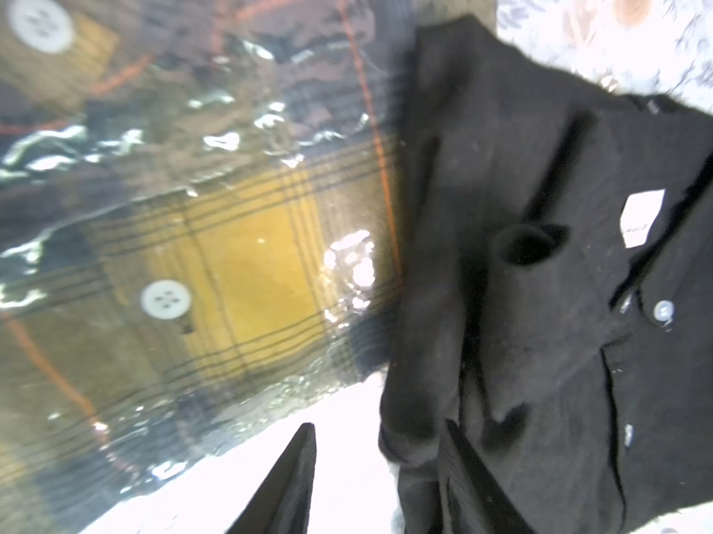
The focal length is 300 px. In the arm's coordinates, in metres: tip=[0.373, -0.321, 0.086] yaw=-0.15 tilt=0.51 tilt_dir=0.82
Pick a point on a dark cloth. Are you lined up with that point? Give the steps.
Dark cloth: at (613, 410)
Spot straight below the gripper: (351, 390)
Offset right in the picture ≈ 0.155 m
Offset up in the picture ≈ -0.033 m
Picture right, in the arm's axes = (cos(yaw), sin(yaw)) = (cos(-0.15), sin(-0.15)) = (0.989, -0.149)
Picture up, in the arm's axes = (-sin(yaw), cos(yaw)) = (0.149, 0.989)
Move = offset right × picture right + offset up × picture up = 0.155 × (0.989, -0.149) + (-0.033) × (0.149, 0.989) = (0.148, -0.056) m
Goal = tip + move = (0.373, -0.321) + (0.148, -0.056) = (0.521, -0.377) m
Length of the move = √(0.148² + (-0.056)²) = 0.158 m
Lined up (within 0.02 m)? 0.158 ≥ 0.02, so no
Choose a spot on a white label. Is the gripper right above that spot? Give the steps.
White label: at (643, 204)
Spot straight below the gripper: (351, 390)
Offset right in the picture ≈ 0.135 m
Offset up in the picture ≈ 0.074 m
Picture right, in the arm's axes = (cos(yaw), sin(yaw)) = (cos(-0.15), sin(-0.15)) = (0.989, -0.149)
Picture up, in the arm's axes = (-sin(yaw), cos(yaw)) = (0.149, 0.989)
Move = offset right × picture right + offset up × picture up = 0.135 × (0.989, -0.149) + 0.074 × (0.149, 0.989) = (0.145, 0.053) m
Goal = tip + move = (0.373, -0.321) + (0.145, 0.053) = (0.518, -0.268) m
Length of the move = √(0.145² + 0.053²) = 0.154 m
Lined up (within 0.02 m)? 0.154 ≥ 0.02, so no
